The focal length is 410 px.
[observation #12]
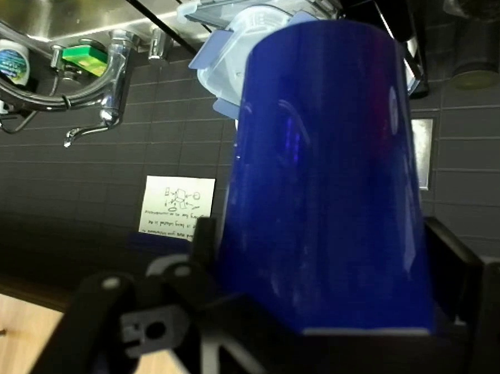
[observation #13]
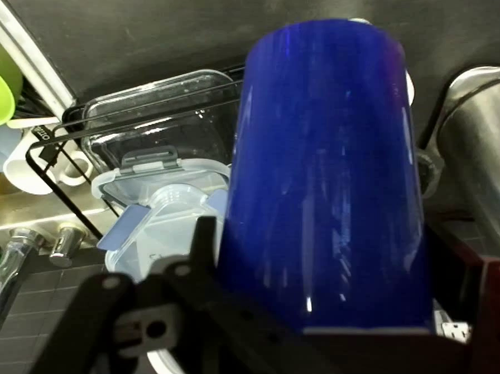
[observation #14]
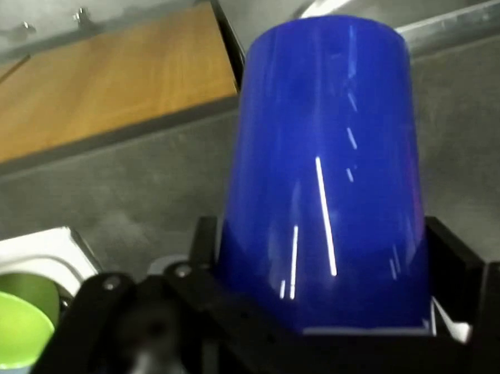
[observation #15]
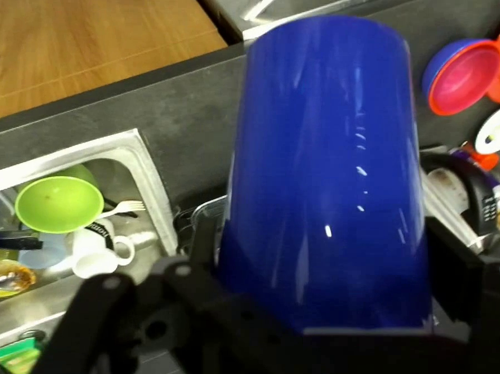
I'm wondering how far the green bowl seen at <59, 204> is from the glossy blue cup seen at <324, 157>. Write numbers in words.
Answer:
seven hundred fifteen millimetres
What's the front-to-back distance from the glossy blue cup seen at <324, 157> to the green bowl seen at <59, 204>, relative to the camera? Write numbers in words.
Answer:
six hundred ten millimetres
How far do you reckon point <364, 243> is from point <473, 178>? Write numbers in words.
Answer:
seven hundred thirty-four millimetres
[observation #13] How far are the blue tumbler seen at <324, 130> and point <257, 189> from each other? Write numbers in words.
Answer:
twenty-nine millimetres
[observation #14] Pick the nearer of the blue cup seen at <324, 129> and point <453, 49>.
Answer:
the blue cup seen at <324, 129>
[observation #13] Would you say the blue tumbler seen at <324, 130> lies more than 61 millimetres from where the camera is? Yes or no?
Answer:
yes
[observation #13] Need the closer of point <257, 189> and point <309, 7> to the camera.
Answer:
point <257, 189>
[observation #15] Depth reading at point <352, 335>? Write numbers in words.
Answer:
ninety-five millimetres
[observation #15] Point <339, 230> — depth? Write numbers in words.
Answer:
one hundred twenty-two millimetres
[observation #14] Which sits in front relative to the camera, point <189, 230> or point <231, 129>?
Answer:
point <231, 129>
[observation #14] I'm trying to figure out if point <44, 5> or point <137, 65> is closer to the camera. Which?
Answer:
point <137, 65>
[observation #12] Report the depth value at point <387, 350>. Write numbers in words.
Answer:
ninety millimetres
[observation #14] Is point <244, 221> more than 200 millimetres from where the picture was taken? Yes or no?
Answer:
no
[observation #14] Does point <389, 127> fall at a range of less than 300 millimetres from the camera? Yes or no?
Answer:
yes
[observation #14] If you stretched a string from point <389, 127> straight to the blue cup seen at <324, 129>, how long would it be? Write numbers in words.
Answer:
twenty-three millimetres
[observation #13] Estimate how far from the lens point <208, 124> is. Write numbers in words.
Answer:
four hundred eighteen millimetres
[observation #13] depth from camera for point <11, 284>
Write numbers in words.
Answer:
six hundred eighty-two millimetres
